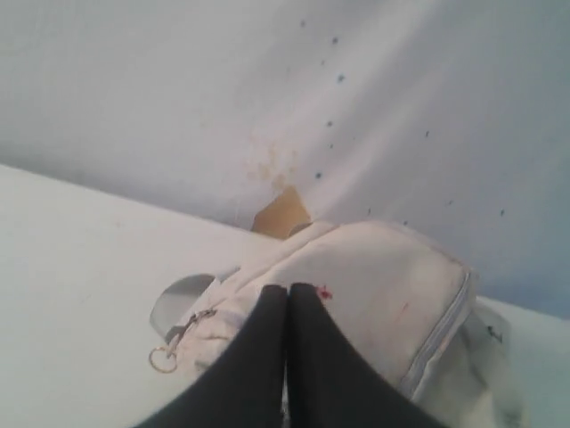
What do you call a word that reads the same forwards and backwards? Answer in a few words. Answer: A palindrome
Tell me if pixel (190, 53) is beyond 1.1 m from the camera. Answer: no
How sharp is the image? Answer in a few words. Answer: Soft and slightly blurry
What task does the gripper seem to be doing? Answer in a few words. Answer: Reaching for a bag
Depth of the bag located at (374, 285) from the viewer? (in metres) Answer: 0.522 m
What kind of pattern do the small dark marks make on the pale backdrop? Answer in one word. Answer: Dots
